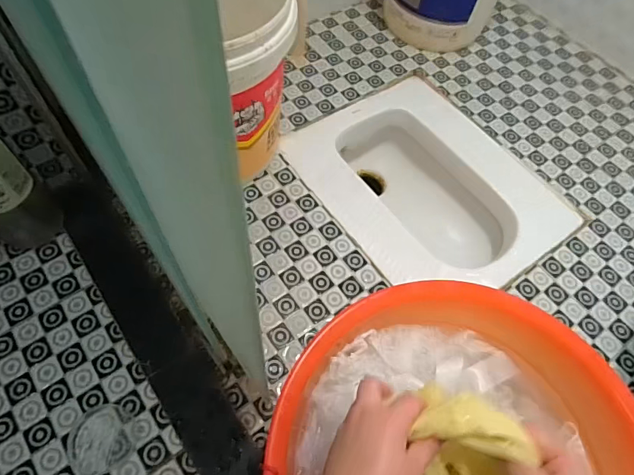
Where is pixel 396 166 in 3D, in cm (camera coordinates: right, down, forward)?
(19.4, -17.2, 103.3)

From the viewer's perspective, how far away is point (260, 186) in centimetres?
83.2

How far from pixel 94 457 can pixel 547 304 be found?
0.76 m

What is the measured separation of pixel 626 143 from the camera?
0.94 meters

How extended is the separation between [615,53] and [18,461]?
1424 millimetres

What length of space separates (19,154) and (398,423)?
725 mm

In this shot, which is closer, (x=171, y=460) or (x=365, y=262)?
(x=171, y=460)

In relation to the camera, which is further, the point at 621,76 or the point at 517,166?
the point at 621,76

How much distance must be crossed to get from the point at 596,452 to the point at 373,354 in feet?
1.04

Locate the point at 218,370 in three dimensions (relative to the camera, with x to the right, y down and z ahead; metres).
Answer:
(-0.150, 0.203, 0.650)

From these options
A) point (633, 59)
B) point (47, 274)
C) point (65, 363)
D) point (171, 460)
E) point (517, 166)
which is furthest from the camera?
point (633, 59)

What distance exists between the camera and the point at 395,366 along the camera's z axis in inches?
23.73

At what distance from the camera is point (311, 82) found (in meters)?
0.98

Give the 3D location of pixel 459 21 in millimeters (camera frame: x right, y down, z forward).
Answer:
(330, -499, 985)

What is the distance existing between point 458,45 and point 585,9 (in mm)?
309

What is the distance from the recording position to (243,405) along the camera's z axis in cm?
63.8

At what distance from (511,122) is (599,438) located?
2.180 ft

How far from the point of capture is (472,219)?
93.4 centimetres

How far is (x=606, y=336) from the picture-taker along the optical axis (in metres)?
0.73

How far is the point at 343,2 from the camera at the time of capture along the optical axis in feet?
3.56

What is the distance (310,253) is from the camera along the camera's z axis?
2.518ft

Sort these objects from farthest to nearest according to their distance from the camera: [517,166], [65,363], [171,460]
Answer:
[517,166] → [65,363] → [171,460]

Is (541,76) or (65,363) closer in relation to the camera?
(65,363)
